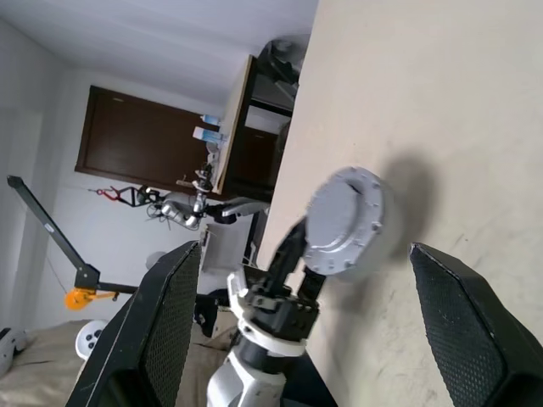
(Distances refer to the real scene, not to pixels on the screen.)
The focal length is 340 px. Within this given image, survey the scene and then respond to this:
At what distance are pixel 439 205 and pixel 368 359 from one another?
0.145 m

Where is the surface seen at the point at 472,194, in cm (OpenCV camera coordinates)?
(13.6, -0.6, 22.2)

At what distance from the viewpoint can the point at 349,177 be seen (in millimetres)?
260

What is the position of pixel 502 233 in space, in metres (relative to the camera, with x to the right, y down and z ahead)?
(0.138, 0.018, 0.196)

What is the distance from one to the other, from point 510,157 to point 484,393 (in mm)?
183

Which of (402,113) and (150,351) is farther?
(402,113)

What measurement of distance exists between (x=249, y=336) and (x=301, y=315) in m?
0.045

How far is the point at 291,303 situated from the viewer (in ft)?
0.858

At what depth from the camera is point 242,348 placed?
273mm

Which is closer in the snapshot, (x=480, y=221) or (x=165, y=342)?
(x=165, y=342)

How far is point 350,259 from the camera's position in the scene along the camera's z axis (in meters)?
0.231

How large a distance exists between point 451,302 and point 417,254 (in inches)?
0.87

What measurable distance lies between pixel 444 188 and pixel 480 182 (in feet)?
0.099

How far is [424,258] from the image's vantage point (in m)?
0.096

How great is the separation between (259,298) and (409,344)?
0.118m

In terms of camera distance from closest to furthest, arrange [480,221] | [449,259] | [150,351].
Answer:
[150,351], [449,259], [480,221]

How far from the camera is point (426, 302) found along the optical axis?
94mm

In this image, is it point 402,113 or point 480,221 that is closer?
point 480,221

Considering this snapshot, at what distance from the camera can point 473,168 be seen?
225 millimetres

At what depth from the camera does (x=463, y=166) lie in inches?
9.19

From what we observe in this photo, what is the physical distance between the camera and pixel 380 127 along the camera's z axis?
35.3 cm

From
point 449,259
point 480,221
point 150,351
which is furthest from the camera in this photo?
point 480,221

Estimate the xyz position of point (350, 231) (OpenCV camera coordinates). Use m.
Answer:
(0.058, 0.019, 0.233)
